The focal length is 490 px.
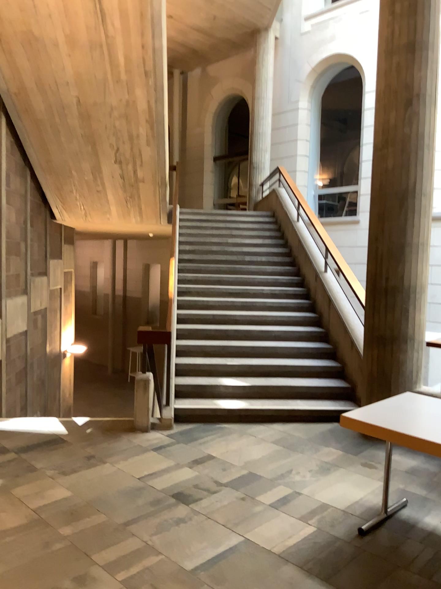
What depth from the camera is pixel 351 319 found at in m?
4.67

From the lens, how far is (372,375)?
4.59 meters

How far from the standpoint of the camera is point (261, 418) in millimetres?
4918

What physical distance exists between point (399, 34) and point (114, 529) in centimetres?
448

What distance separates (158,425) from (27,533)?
77.8 inches

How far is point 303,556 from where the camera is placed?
105 inches

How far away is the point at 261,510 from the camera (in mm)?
3121

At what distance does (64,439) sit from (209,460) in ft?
4.35

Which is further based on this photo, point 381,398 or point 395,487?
point 381,398

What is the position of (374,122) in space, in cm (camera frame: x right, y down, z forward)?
(144, -154, 453)

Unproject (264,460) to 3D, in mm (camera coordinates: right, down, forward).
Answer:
(359, 1383, 3922)

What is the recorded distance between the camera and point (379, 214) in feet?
14.7

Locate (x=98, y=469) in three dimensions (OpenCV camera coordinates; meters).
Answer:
(-0.91, 1.36, 3.66)

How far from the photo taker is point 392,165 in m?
4.35

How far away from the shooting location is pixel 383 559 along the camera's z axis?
2658 millimetres

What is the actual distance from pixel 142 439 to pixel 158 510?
127cm

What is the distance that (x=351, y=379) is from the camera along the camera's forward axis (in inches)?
191

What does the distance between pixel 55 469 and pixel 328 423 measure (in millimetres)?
2589

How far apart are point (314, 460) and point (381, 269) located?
1.79m
